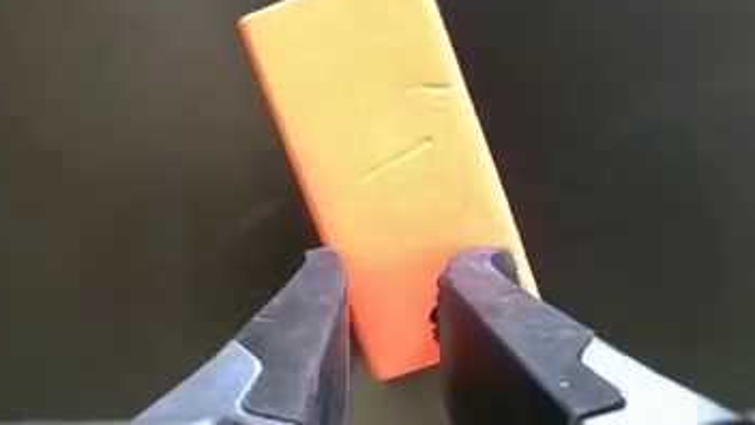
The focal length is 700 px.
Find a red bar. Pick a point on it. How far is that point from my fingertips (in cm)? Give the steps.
Where the fingertips would meet: at (398, 281), depth ≈ 10.9 cm
Red bar: at (387, 189), depth ≈ 10.2 cm
Forward = object depth − fingertip depth = 10.2 − 10.9 = -0.7 cm
Right of the fingertips ≈ -0.2 cm
Down from the fingertips ≈ -1.4 cm
Total distance = √(forward² + right² + down²) = √((-0.7)² + (-0.2)² + (-1.4)²) = 1.6 cm
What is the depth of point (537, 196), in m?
0.115
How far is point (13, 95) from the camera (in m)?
0.118
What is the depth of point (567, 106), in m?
0.113
